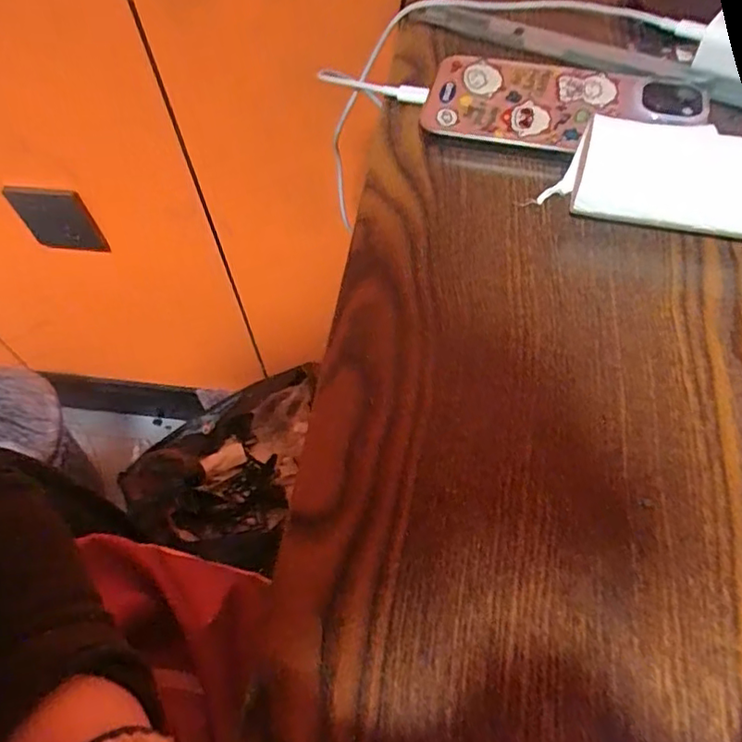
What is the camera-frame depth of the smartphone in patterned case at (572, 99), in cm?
30.4
